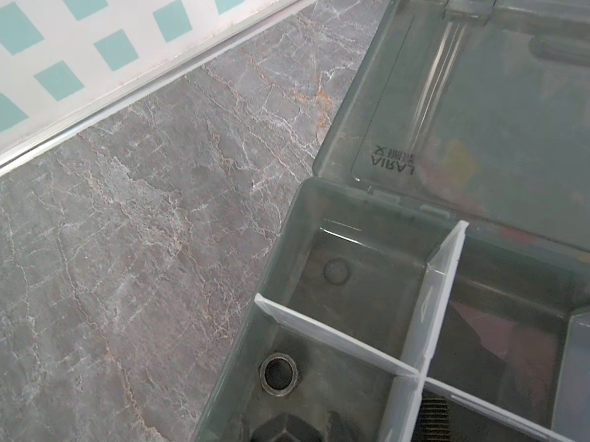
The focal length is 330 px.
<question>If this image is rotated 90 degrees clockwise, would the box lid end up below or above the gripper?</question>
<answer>Below.</answer>
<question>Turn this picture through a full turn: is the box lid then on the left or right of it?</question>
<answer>Right.</answer>
